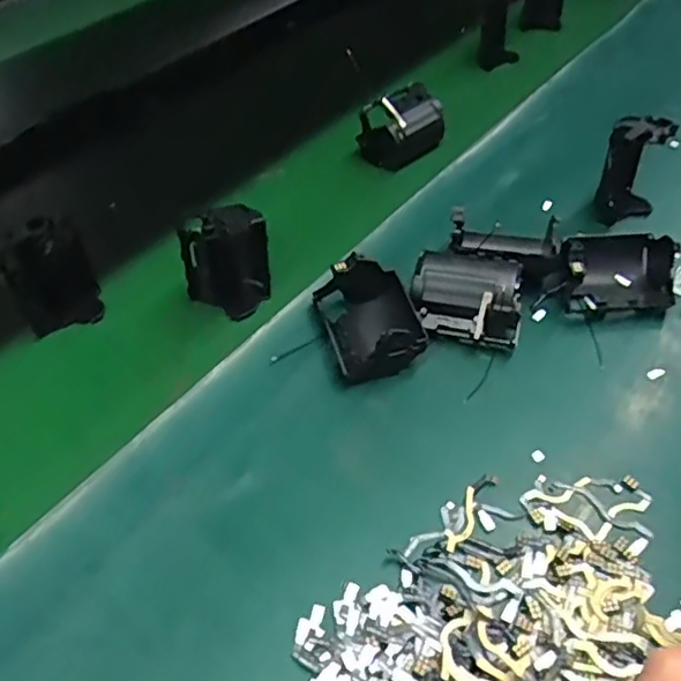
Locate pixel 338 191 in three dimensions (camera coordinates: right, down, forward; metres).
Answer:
(-0.001, -0.125, 0.573)

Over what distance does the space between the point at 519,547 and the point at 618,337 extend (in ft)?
0.547

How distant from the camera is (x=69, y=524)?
1.119ft

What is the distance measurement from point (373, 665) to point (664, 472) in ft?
0.619

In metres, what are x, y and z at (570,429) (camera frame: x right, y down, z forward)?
(0.132, 0.051, 0.392)

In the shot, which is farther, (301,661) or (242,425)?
(242,425)

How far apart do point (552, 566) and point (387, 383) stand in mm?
138

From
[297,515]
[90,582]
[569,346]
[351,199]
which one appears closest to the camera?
[90,582]

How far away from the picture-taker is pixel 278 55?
2.468 feet

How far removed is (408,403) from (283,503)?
0.310 ft

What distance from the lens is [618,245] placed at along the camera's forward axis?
460 millimetres

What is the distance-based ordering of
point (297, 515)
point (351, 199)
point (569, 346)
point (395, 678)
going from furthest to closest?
1. point (351, 199)
2. point (569, 346)
3. point (297, 515)
4. point (395, 678)

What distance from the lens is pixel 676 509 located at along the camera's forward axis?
35.4cm

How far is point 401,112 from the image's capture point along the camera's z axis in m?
0.554

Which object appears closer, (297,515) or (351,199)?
(297,515)

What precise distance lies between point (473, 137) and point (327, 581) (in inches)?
25.28

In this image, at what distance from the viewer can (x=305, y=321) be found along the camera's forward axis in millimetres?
432

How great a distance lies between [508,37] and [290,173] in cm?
32.1

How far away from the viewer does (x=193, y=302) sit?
475 mm

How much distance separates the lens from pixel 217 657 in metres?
0.306

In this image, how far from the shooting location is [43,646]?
305 mm

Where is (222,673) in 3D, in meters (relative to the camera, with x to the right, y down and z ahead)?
(-0.052, 0.146, 0.301)

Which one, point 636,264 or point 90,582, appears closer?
point 90,582
